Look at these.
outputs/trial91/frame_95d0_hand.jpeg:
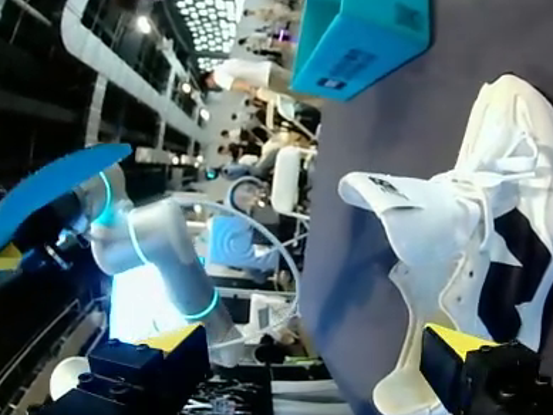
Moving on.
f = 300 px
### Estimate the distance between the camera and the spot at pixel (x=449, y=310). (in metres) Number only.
0.14

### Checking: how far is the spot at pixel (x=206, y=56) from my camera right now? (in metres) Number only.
6.90

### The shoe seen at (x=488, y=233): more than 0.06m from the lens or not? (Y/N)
Y.

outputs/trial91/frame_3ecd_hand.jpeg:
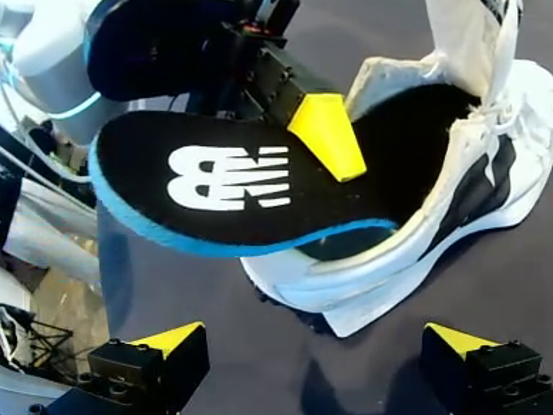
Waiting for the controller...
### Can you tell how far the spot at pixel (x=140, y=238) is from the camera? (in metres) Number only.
0.35

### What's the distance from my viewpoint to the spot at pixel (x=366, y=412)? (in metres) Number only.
0.16

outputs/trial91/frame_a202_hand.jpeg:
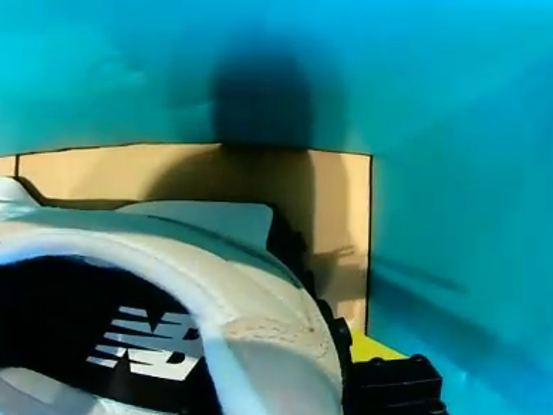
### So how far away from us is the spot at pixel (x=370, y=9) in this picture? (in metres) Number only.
0.05

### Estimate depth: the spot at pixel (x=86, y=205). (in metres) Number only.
0.13

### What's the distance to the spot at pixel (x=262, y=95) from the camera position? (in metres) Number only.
0.09

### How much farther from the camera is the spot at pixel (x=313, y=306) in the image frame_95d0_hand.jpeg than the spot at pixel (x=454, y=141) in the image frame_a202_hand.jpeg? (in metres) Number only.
0.72

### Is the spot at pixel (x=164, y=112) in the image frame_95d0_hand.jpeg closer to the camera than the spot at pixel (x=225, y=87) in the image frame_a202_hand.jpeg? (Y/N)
N.

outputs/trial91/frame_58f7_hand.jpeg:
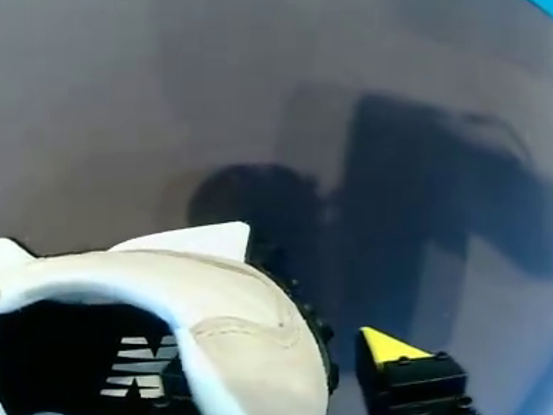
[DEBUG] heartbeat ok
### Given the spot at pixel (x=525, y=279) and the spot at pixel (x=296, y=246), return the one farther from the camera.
spot at pixel (x=525, y=279)

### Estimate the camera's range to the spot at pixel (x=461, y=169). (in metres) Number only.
0.18

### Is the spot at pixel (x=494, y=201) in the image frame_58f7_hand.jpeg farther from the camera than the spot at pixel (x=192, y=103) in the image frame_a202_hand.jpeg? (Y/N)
Y.

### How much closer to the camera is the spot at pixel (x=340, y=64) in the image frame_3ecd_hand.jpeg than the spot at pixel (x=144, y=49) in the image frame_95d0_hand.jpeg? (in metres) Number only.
5.72

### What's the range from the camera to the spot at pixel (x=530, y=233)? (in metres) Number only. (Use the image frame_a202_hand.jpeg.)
0.06

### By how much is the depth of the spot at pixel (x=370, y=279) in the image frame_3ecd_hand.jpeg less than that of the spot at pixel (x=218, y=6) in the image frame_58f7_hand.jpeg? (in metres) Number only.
0.02

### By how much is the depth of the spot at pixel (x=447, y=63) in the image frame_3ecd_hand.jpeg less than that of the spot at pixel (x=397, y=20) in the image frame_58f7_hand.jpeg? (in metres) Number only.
0.04

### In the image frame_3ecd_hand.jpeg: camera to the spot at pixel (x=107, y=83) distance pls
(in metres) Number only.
0.13

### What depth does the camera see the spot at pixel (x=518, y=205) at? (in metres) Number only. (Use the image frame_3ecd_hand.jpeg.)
0.16

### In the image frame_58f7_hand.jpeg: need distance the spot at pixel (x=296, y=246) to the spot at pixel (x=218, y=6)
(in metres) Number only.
0.16

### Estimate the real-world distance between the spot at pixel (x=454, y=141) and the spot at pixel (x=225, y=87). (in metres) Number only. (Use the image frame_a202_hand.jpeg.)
0.08

